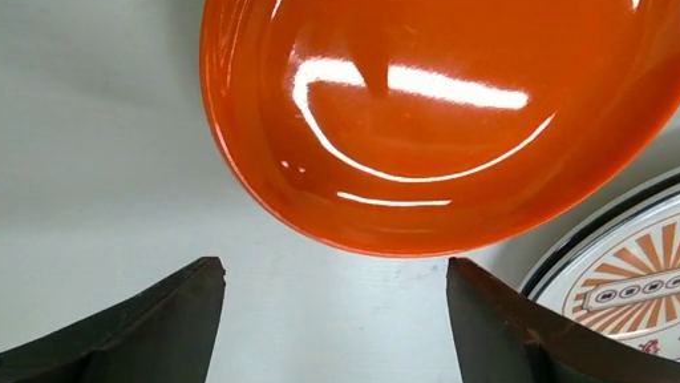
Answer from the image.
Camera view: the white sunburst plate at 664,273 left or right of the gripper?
right

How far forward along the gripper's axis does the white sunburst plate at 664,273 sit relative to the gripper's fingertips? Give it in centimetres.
5.9 centimeters

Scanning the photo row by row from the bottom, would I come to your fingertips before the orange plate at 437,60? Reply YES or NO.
YES

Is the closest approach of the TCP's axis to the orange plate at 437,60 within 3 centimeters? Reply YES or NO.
NO

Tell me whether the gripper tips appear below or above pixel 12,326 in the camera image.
above

